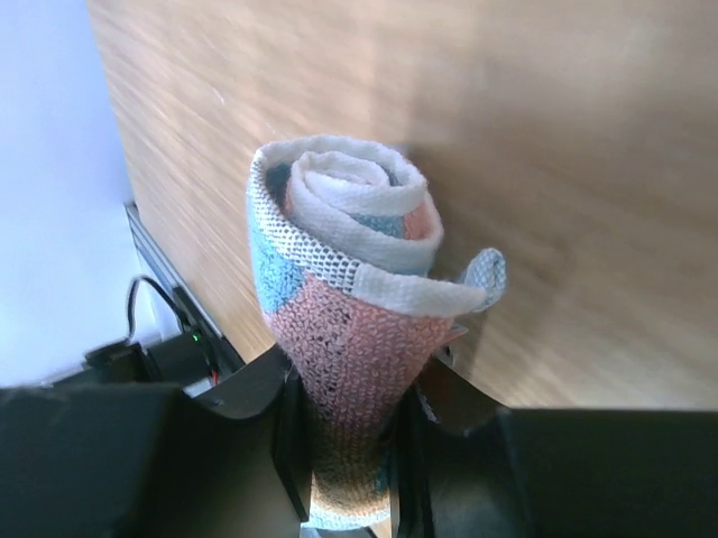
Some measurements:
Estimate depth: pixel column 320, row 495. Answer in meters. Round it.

I'd estimate 0.11 m.

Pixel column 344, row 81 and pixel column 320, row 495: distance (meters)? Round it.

They're about 0.15 m apart.

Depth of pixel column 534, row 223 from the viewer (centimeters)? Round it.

Close to 13 cm.

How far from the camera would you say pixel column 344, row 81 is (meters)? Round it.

Its depth is about 0.18 m.

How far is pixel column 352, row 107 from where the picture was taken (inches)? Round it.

7 in, roughly.

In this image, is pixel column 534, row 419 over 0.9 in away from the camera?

Yes.

